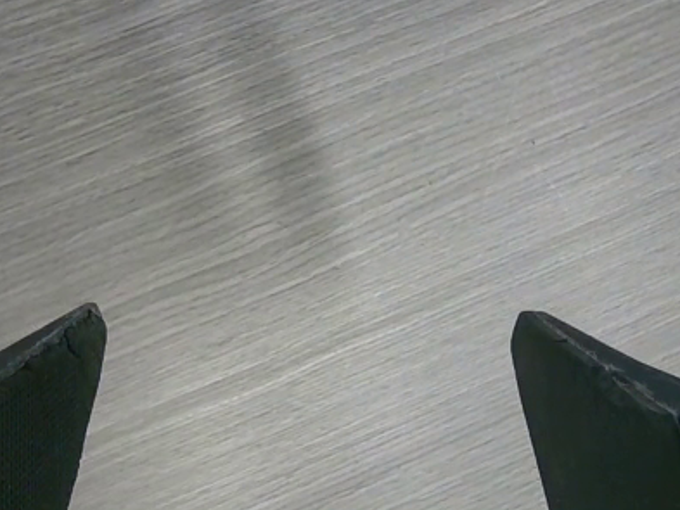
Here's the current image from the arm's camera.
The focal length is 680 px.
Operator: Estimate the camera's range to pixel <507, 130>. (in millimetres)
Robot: 283
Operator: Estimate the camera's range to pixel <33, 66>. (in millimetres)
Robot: 246
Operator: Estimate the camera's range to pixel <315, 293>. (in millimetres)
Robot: 282
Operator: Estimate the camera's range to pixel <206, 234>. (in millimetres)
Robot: 270
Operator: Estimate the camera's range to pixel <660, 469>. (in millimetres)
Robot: 90
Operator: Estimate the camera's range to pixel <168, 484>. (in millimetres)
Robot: 288
